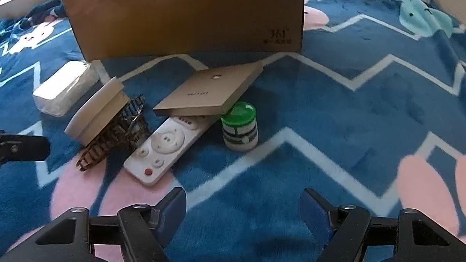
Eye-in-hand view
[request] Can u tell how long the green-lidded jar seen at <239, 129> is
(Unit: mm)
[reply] 44 mm
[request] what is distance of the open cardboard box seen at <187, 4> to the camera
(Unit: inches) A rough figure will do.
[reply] 13 in
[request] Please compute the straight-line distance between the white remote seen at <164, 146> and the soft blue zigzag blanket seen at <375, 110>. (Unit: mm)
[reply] 215 mm
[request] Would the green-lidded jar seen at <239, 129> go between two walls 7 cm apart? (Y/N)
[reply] Y
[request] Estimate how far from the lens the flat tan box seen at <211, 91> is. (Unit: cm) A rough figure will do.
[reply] 27 cm
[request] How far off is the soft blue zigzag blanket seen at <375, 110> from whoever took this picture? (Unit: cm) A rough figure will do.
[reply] 28 cm
